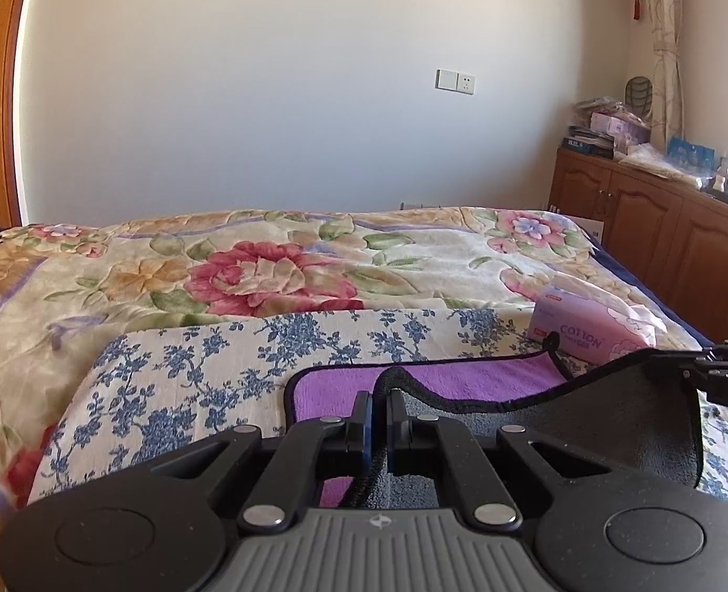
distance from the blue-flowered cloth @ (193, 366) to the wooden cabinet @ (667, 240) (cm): 144
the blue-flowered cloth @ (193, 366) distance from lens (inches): 14
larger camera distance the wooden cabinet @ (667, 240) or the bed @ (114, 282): wooden cabinet
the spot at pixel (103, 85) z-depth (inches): 44
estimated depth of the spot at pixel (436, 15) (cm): 128
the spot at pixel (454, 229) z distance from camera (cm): 81
